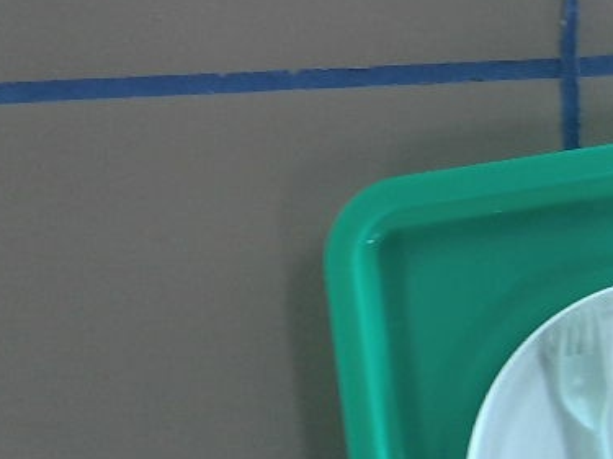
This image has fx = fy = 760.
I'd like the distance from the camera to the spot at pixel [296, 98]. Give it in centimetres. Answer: 35.8
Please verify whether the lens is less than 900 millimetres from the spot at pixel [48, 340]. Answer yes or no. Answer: yes
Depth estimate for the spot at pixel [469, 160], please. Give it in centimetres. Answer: 36.1
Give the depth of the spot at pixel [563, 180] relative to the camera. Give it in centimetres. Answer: 32.9
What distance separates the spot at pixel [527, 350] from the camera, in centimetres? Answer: 35.1
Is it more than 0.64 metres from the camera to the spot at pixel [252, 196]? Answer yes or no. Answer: no
